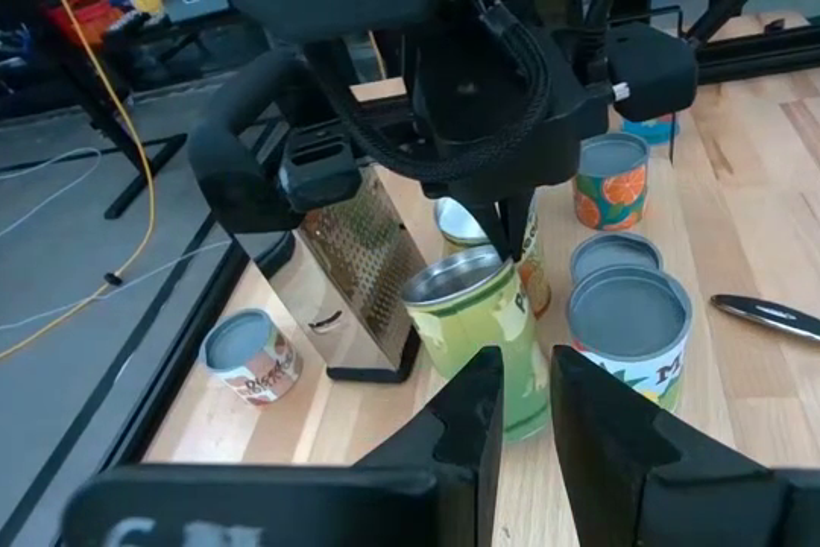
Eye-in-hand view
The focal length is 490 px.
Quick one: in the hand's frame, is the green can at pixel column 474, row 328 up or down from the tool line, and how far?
Move the gripper 5.7 cm down.

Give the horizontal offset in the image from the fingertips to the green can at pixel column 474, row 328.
Looks like 1.2 cm to the left.

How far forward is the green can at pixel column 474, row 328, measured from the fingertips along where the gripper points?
That'd be 13.5 cm.

